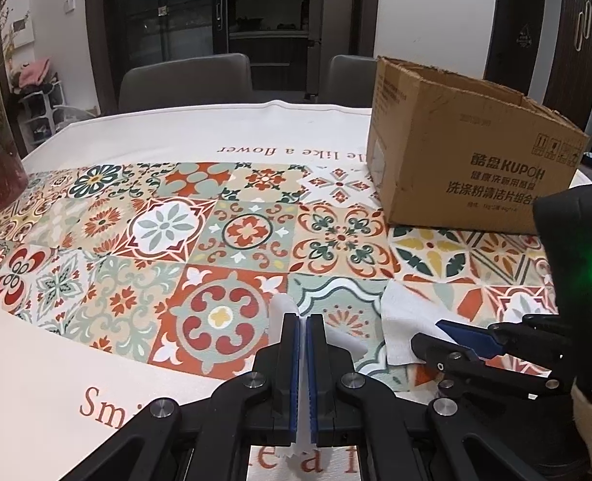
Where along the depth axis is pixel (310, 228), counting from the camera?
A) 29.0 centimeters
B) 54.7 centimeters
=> A
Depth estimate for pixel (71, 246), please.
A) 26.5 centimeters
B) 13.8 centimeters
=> A
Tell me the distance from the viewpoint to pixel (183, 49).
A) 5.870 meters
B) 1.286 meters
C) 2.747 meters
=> B
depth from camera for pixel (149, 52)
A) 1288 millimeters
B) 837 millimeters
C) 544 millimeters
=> A
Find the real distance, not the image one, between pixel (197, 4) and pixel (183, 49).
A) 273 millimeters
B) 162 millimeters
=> A
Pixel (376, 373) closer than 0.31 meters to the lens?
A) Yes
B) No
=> A
